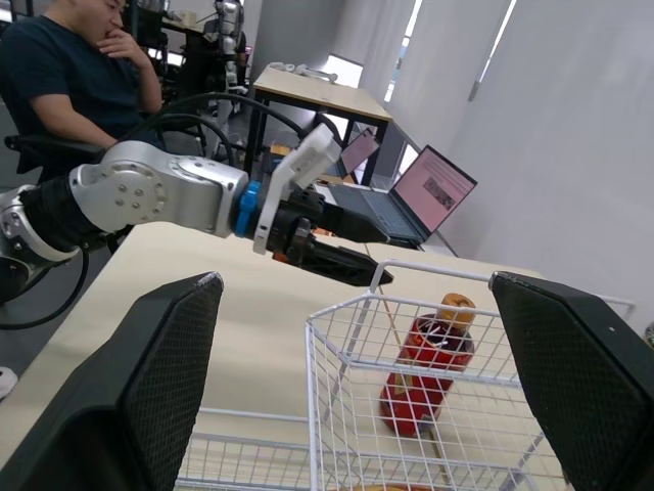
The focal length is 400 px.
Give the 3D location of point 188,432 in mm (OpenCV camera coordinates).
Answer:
(-27, 36, 77)

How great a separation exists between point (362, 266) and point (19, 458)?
0.269 metres

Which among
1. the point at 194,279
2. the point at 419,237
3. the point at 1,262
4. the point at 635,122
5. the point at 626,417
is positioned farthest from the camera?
the point at 419,237

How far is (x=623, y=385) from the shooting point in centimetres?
6.0

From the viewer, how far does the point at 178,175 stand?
0.964 feet

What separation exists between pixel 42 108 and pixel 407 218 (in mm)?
1007

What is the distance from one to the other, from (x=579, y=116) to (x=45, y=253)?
1.040 metres

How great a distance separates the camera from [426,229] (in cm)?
112.2

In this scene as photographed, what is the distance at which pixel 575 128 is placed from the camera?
0.911 meters

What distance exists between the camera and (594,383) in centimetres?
6.6

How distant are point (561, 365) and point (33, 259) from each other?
363 mm

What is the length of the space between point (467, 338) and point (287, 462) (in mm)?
189

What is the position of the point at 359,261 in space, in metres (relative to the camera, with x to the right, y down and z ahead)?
(0.024, 0.011, 0.312)

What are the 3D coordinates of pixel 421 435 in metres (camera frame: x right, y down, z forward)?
(0.093, 0.189, 0.400)

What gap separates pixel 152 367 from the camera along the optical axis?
6.3 centimetres

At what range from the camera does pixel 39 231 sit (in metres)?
0.303

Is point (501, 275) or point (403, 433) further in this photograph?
point (403, 433)

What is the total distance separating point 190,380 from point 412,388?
31.6 cm

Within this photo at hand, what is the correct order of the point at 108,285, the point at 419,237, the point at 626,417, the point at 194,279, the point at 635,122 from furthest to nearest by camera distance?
the point at 419,237
the point at 635,122
the point at 108,285
the point at 194,279
the point at 626,417

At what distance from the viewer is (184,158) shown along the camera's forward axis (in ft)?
1.028

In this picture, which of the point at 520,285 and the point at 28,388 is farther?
the point at 28,388

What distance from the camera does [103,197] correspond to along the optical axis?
0.291 m
